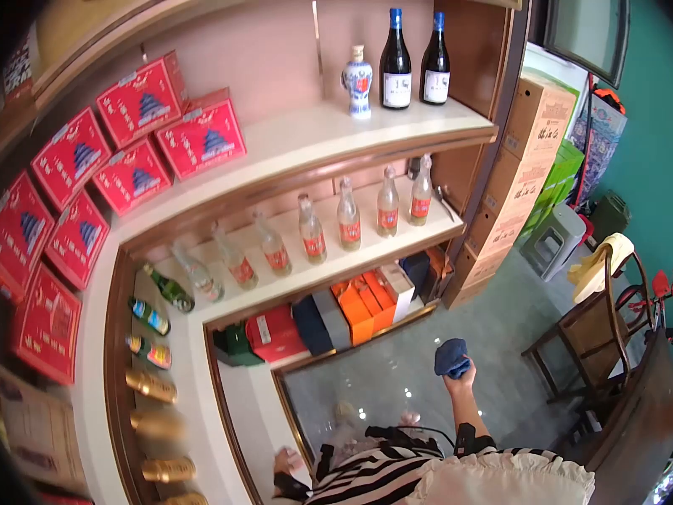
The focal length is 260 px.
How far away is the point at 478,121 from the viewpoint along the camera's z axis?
57.1 centimetres

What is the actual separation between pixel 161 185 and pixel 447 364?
2.558ft

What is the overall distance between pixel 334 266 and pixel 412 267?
0.371m

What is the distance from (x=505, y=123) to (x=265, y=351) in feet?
4.096

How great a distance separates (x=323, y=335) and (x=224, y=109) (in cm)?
96.1

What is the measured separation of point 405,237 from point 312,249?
320 millimetres

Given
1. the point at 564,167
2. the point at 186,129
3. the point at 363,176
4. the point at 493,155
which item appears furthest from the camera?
the point at 564,167

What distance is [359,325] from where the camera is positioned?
39.58 inches

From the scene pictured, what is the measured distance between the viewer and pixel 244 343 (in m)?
1.002

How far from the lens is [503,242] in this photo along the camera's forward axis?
1002 mm

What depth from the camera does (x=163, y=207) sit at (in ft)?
1.472

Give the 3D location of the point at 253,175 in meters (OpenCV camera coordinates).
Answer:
(-0.166, -0.154, 0.484)

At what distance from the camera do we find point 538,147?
0.592 meters

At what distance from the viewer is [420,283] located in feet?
3.532

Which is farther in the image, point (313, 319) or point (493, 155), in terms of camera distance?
point (313, 319)

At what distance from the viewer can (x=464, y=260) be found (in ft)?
3.683

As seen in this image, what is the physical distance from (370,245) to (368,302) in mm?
303

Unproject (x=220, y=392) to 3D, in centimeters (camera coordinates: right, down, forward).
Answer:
(-34.7, 40.6, 62.2)

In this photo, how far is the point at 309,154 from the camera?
0.497 m

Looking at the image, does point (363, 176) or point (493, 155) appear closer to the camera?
point (493, 155)

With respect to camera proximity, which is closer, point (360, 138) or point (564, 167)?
point (360, 138)

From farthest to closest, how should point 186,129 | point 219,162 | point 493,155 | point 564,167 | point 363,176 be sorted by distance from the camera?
point 564,167
point 363,176
point 493,155
point 219,162
point 186,129

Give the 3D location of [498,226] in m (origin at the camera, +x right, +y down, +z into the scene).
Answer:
(0.653, -0.107, 0.892)
